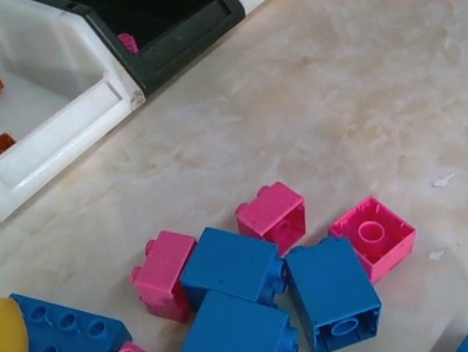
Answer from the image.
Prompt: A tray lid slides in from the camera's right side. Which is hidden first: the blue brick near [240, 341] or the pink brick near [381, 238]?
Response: the pink brick

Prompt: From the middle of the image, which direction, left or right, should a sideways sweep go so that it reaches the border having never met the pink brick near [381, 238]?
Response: left

